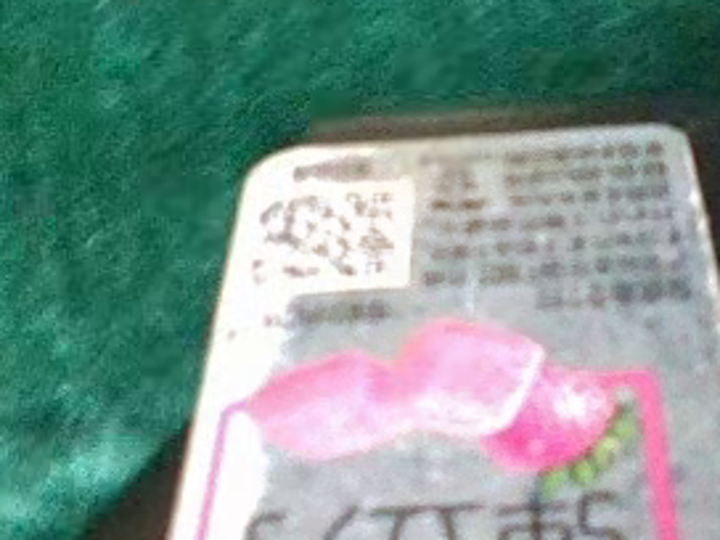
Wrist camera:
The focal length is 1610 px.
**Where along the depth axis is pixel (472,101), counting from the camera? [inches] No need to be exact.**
11

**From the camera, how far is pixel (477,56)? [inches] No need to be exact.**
11

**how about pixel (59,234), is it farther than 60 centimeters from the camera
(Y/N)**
N.

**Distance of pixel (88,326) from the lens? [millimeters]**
291

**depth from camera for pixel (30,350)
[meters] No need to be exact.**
0.29

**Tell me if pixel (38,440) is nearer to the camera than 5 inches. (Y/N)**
N.

